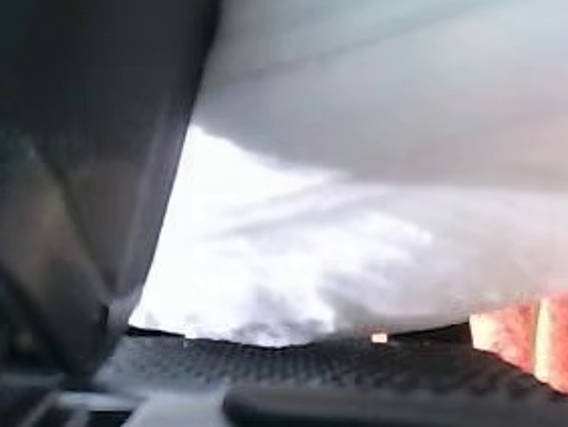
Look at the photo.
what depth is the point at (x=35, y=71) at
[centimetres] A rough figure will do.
5
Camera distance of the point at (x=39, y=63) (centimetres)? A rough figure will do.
5
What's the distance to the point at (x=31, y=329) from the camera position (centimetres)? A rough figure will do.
5
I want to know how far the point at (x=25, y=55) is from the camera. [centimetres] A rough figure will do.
5
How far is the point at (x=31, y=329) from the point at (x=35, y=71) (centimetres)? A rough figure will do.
2
